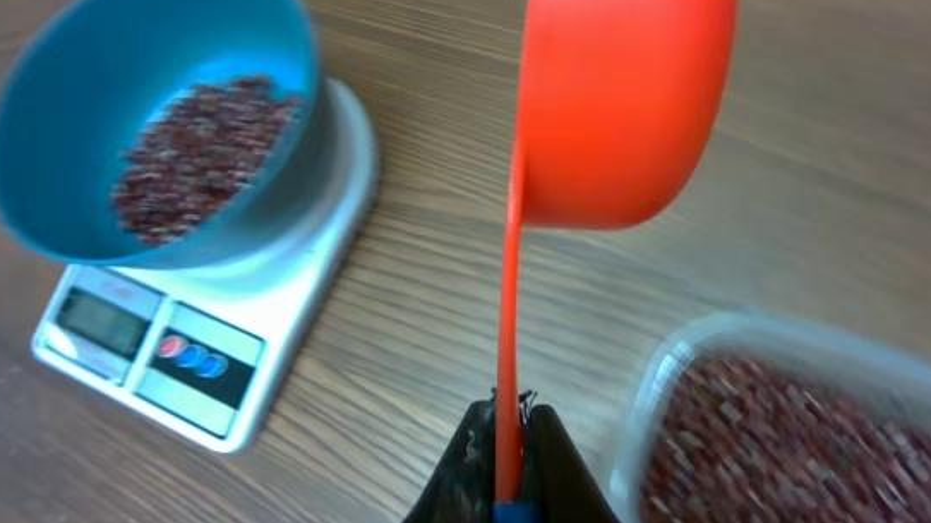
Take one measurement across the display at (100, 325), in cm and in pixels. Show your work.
Actual size: about 2.4 cm
Edge pixels: (92, 342), (111, 304)
Size in pixels = sqrt((111 - 92)^2 + (342 - 304)^2) = 42 px
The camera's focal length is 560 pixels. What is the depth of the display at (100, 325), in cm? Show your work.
Depth = focal length * actual size / size in pixels = 560 * 2.4 / 42 = 32.0 cm
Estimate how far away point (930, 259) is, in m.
0.286
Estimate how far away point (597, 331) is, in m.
0.297
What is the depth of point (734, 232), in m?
0.305
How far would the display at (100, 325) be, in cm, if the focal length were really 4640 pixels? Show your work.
Depth = focal length * actual size / size in pixels = 4640 * 2.4 / 42 = 265.1 cm
